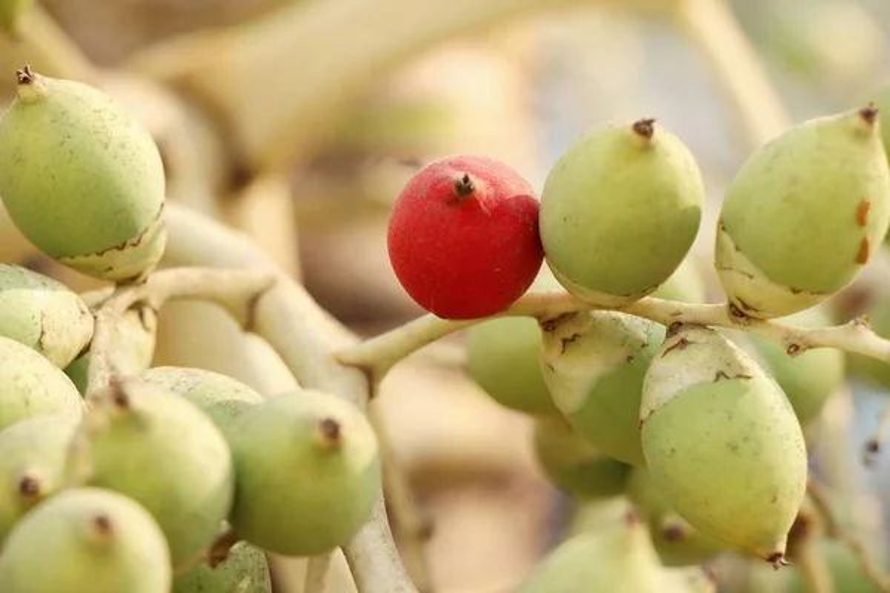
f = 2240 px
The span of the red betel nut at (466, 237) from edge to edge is 1.6 cm.
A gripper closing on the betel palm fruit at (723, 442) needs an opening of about 1.6 cm.
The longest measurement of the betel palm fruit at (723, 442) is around 2.6 cm.
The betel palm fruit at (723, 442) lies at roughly 22.7 cm from the camera.
